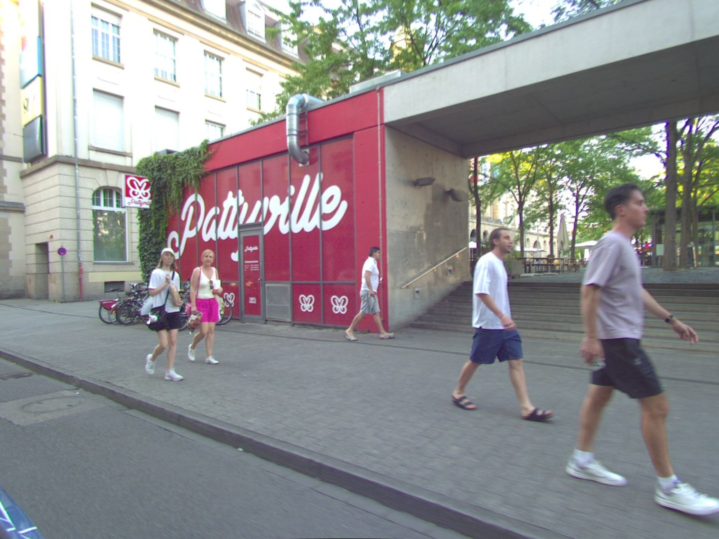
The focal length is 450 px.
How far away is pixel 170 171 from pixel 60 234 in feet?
41.2

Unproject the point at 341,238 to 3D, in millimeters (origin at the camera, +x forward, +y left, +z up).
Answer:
(9953, 405, 668)

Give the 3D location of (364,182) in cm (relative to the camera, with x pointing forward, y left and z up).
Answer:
(939, -11, 177)

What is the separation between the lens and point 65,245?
73.5 feet

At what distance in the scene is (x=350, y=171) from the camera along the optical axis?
32.0 ft

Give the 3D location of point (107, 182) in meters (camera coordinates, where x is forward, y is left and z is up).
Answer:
(24.14, 13.78, 4.63)

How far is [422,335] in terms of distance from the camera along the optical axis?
28.5ft

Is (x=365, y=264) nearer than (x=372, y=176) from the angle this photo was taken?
Yes

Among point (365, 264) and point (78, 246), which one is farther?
point (78, 246)

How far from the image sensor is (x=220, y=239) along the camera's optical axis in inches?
500

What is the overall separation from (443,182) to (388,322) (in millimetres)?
4002

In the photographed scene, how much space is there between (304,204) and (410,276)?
307cm

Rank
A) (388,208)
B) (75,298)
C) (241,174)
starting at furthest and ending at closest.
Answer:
(75,298), (241,174), (388,208)

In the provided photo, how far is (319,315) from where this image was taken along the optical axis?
409 inches

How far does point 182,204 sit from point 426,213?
26.1 feet

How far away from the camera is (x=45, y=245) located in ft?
80.9

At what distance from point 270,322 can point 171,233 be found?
17.7 feet

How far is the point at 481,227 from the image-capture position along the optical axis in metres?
4.30

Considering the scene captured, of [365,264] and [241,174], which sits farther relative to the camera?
[241,174]

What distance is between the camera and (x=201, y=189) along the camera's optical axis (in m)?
13.3

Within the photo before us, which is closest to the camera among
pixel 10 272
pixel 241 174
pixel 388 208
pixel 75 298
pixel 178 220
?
pixel 388 208

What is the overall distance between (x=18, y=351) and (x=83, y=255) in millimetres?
16563

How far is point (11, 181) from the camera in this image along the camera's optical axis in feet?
83.1
